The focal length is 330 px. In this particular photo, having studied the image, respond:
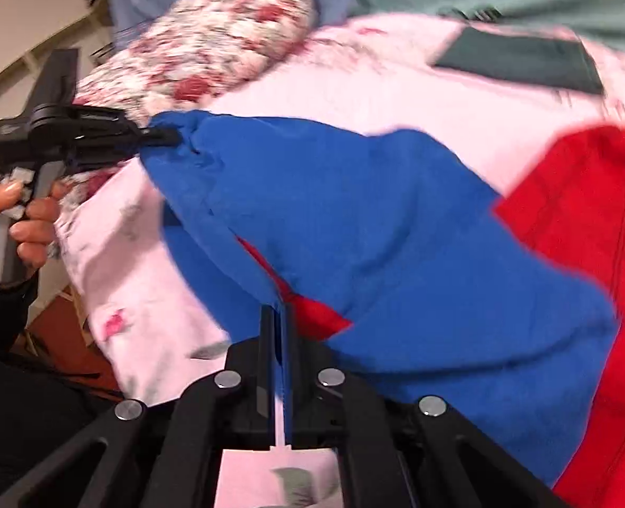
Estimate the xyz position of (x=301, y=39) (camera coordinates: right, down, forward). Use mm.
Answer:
(-14, -512, 658)

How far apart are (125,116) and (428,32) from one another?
56.1cm

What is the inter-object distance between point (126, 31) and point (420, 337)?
174.9 centimetres

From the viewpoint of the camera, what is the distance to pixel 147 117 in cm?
47.4

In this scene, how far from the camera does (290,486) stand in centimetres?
11.9

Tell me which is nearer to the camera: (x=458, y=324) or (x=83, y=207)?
(x=458, y=324)

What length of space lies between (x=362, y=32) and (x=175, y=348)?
0.697 meters

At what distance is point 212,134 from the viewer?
26.6 centimetres

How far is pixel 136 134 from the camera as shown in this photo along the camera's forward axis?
234 millimetres

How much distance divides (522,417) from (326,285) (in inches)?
4.61

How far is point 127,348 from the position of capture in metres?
0.196

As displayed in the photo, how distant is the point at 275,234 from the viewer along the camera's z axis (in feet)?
0.622

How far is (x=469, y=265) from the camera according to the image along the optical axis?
150mm

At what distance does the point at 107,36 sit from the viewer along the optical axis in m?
1.593

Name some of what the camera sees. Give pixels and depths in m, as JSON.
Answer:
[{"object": "pants", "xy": [388, 216], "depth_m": 0.183}]

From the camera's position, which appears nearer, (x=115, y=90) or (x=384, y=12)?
(x=115, y=90)

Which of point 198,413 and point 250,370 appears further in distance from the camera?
point 250,370

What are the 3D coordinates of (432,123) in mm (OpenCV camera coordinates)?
(130, -136, 309)
